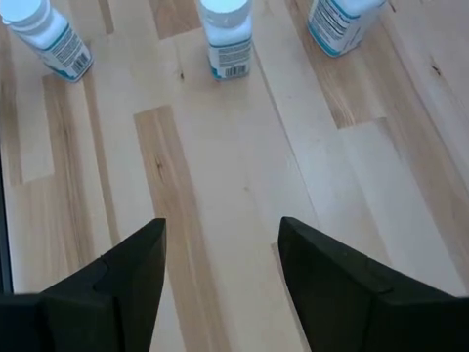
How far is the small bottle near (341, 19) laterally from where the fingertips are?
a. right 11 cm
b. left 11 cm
a
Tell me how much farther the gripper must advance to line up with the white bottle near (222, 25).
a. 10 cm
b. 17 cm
b
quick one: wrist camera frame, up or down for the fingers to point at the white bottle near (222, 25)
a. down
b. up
b
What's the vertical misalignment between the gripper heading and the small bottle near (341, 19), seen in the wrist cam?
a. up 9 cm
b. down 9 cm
a
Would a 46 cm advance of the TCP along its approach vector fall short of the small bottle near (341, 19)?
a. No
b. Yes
a
